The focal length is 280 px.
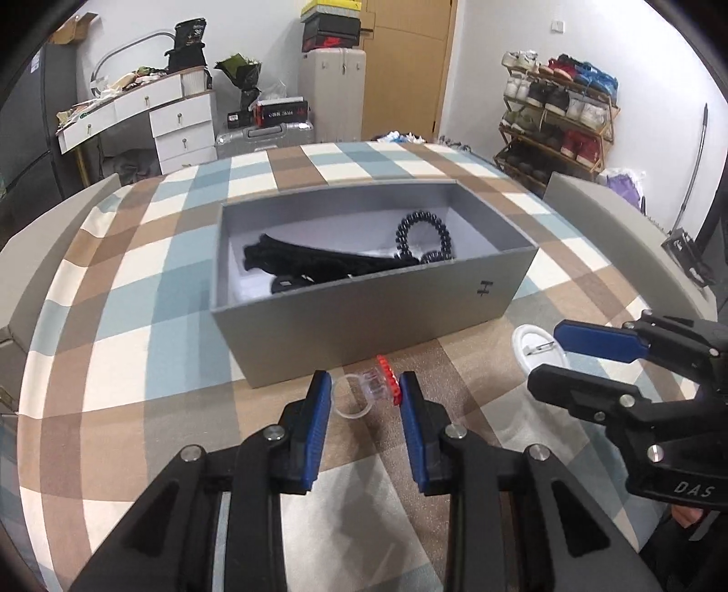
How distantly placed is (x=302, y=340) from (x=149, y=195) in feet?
1.313

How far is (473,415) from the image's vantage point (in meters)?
0.141

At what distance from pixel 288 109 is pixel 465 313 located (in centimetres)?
131.1

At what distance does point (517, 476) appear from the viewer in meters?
0.061

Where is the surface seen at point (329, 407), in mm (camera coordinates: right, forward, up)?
(-15, 110, -40)

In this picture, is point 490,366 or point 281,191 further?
point 281,191

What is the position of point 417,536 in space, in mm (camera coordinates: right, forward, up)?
(25, 97, -104)

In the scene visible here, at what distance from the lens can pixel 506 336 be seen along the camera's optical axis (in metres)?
0.182

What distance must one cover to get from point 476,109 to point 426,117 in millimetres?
448

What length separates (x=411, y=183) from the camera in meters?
0.195

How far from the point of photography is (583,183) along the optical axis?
393mm

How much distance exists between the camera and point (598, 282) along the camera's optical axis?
245 millimetres

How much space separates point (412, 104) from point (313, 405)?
2.404 metres

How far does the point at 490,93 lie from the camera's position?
1425 millimetres

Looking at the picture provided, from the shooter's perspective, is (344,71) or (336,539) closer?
(336,539)

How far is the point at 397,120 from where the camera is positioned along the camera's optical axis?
183.9 cm

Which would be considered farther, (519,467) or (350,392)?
(350,392)

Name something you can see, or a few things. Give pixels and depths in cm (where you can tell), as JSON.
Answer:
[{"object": "black headband", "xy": [314, 261], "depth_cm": 13.2}, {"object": "grey open box", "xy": [378, 315], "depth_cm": 13.4}, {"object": "black bead bracelet", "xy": [422, 237]}]
